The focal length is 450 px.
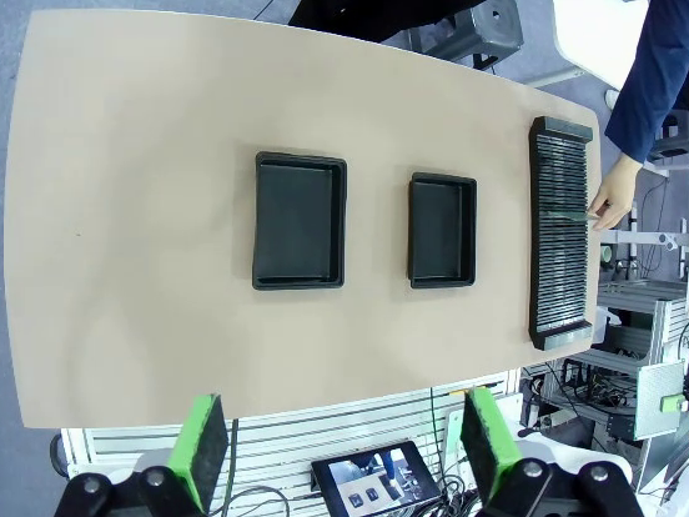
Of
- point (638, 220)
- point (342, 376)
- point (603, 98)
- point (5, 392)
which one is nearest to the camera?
point (342, 376)

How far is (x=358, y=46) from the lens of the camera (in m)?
0.678

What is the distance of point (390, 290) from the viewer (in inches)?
29.00

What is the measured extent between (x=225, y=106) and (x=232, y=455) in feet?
1.925

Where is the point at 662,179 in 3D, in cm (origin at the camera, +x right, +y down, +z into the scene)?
(247.9, -62.5, 286.8)

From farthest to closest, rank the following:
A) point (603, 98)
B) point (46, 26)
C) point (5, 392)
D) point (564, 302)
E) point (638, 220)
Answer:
1. point (638, 220)
2. point (603, 98)
3. point (5, 392)
4. point (564, 302)
5. point (46, 26)

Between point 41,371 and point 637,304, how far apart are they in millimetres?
2021

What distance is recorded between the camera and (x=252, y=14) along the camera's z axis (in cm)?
142.0

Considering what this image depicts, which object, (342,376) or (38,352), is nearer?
(38,352)

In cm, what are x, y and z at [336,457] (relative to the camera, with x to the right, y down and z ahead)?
(-1.7, 41.0, 86.7)

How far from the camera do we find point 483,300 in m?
0.828

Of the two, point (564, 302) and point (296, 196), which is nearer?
point (296, 196)

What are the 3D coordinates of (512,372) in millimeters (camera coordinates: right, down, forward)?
(429, 291, 1071)

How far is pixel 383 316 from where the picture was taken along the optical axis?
73.6 cm

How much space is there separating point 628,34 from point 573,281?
0.838 m

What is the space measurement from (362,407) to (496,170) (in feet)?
1.781

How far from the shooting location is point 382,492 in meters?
0.820

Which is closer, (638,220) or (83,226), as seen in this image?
(83,226)

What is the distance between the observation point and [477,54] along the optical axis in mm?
1585

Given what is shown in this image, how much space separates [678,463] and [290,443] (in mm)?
2160

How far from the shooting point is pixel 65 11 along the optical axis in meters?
0.481

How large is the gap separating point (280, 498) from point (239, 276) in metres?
0.505

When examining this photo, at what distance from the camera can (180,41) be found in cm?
56.0
